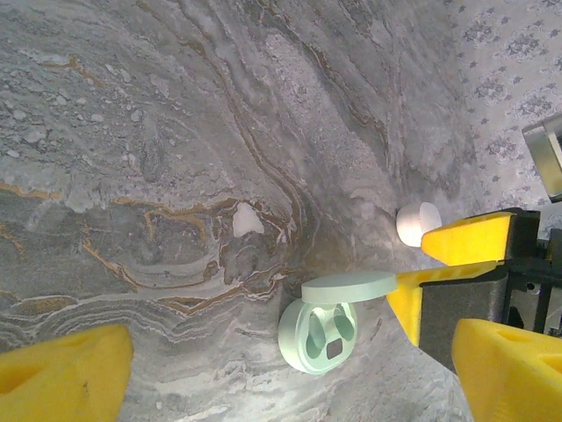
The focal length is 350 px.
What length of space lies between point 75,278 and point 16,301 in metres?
0.017

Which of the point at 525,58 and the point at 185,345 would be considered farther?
the point at 525,58

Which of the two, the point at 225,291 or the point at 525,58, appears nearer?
the point at 225,291

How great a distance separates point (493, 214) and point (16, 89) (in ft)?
0.920

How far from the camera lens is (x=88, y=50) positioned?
0.132 m

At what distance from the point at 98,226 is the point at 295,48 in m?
0.180

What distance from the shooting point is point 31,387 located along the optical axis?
61 millimetres

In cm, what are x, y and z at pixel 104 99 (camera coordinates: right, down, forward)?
(-7.1, -4.4, 13.4)

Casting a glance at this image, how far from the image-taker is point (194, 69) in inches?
6.66

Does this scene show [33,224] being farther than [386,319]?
No

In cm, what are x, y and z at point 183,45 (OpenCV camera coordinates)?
(-5.0, -8.1, 16.6)

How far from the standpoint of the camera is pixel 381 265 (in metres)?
0.285

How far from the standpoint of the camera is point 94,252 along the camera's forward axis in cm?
12.3

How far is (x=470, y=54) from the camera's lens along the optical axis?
2.245 feet

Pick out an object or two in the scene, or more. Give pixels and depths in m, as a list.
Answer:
- open mint case (320, 332): 0.185 m

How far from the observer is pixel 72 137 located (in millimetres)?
123

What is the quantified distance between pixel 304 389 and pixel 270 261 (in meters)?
0.076

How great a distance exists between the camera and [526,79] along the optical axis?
630 millimetres
